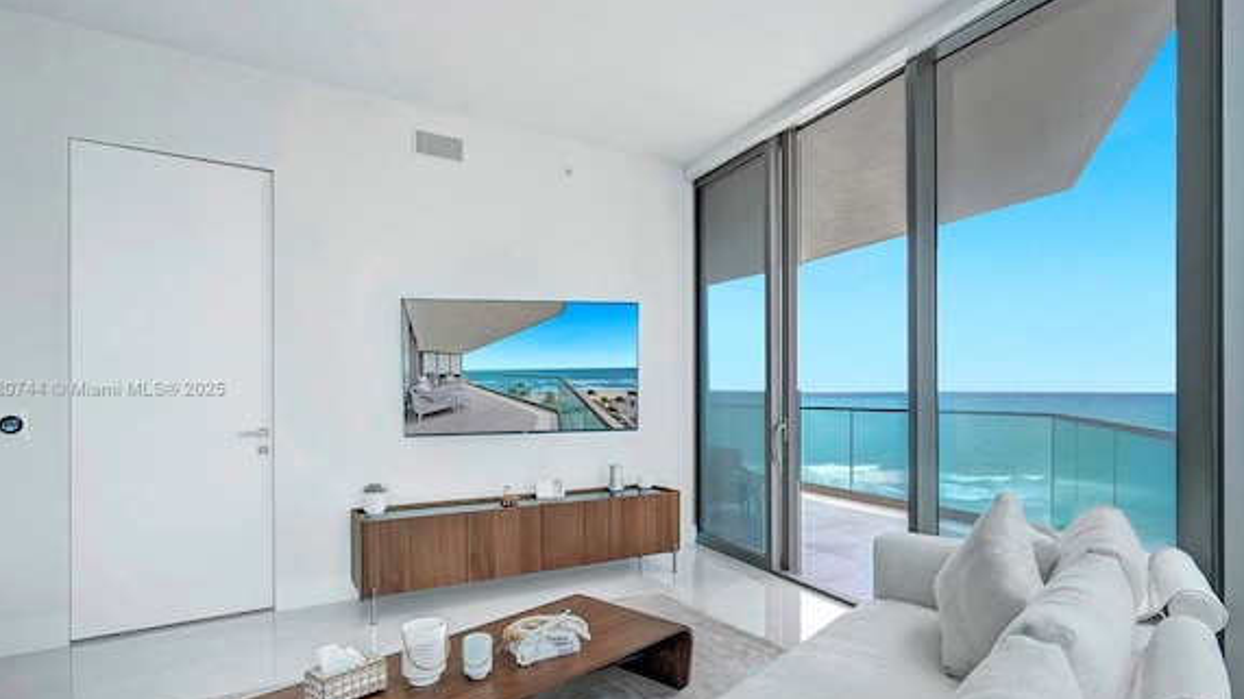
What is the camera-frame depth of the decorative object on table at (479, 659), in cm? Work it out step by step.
Opposite edges: (476, 631), (476, 680)
Real size parallel to the image plane: about 15.3 cm
Size in pixels = 680 - 631 = 49 px
Focal length: about 650 px
Distance from the camera = focal length * real size / size in pixels = 650 * 15.3 / 49 = 203.0 cm
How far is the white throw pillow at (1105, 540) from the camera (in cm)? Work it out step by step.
Opposite edges: (1092, 507), (1141, 609)
Real size parallel to the image plane: about 32.0 cm
Size in pixels = sqrt((1141 - 1092)^2 + (609 - 507)^2) = 113 px
Distance from the camera = focal length * real size / size in pixels = 650 * 32.0 / 113 = 184.1 cm
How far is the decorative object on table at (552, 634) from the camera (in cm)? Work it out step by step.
Opposite edges: (505, 648), (588, 625)
Real size parallel to the image plane: about 30.0 cm
Size in pixels = sqrt((588 - 505)^2 + (648 - 625)^2) = 86 px
Distance from the camera = focal length * real size / size in pixels = 650 * 30.0 / 86 = 226.7 cm
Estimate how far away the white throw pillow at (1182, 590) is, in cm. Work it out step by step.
Opposite edges: (1151, 554), (1222, 630)
Real size parallel to the image plane: about 27.0 cm
Size in pixels = sqrt((1222 - 1151)^2 + (630 - 554)^2) = 104 px
Distance from the camera = focal length * real size / size in pixels = 650 * 27.0 / 104 = 168.8 cm
